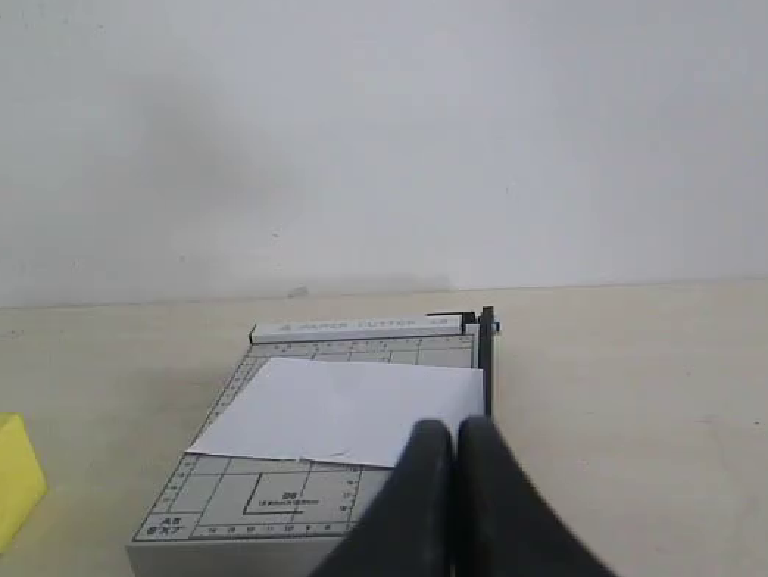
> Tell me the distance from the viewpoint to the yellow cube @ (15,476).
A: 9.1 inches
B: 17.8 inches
B
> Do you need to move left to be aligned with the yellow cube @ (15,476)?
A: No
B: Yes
B
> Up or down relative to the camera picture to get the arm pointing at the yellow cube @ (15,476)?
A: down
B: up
A
